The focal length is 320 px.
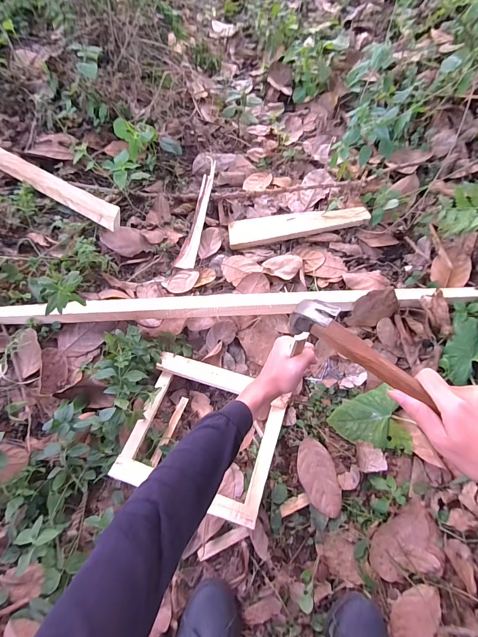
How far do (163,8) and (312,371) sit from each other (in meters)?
1.00

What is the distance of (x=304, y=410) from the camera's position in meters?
0.65

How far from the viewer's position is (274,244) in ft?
2.66

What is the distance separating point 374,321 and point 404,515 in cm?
36.1

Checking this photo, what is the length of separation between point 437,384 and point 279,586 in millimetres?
460

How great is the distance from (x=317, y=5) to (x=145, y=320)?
1305mm

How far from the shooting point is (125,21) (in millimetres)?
786

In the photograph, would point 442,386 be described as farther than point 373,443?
No

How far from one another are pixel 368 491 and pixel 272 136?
93.5cm

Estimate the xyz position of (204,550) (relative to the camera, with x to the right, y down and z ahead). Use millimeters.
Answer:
(-59, 399, 543)

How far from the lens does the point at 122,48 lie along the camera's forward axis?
782mm

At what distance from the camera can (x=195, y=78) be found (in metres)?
0.83

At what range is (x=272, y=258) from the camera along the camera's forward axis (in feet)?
2.54

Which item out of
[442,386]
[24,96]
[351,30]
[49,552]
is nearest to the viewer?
[442,386]

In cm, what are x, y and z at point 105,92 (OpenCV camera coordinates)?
(-34.7, -59.0, 82.5)

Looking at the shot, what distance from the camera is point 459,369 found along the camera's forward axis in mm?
616

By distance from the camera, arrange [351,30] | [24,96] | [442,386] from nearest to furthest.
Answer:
[442,386], [24,96], [351,30]

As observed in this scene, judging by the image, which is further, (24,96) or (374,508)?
(24,96)

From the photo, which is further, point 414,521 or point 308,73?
point 308,73

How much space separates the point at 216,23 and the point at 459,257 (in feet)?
3.62

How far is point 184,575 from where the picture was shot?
1.771 ft

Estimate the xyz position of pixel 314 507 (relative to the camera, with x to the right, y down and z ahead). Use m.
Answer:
(0.134, 0.335, 0.561)

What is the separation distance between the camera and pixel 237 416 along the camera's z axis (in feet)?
1.43
